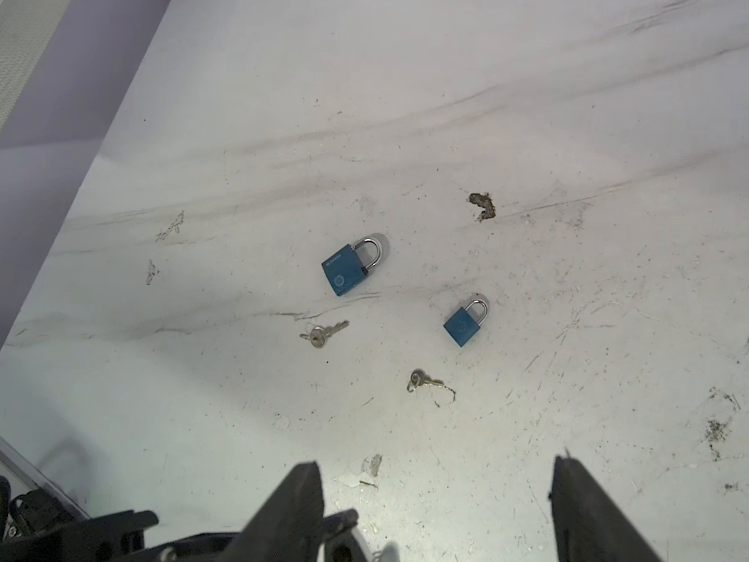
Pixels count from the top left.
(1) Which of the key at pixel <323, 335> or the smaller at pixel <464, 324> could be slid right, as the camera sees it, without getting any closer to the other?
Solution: the smaller
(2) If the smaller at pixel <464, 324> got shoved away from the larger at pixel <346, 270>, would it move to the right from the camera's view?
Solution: yes
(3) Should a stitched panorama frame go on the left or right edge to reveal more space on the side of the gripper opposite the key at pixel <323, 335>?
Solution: right
